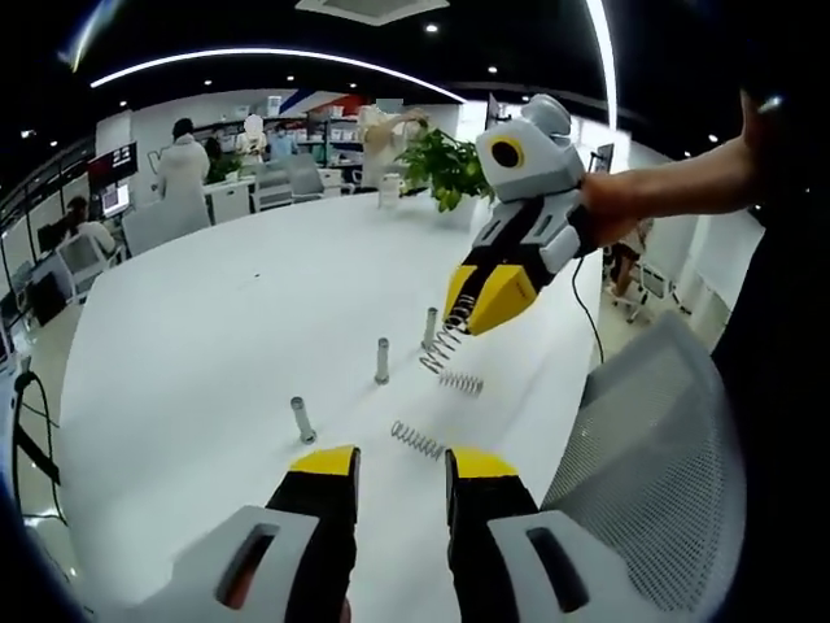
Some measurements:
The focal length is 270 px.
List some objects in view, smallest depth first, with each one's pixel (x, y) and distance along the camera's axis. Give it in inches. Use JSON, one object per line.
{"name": "metal bolt", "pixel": [308, 435], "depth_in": 8.9}
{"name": "metal bolt", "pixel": [381, 377], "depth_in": 11.9}
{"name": "metal bolt", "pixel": [428, 338], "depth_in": 14.1}
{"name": "green potted plant", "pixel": [450, 166], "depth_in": 28.8}
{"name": "white cup", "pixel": [391, 184], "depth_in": 37.9}
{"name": "gray mesh chair", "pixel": [306, 183], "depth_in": 80.3}
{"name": "green potted plant", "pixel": [222, 166], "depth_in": 97.6}
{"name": "gray mesh chair", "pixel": [272, 190], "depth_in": 97.7}

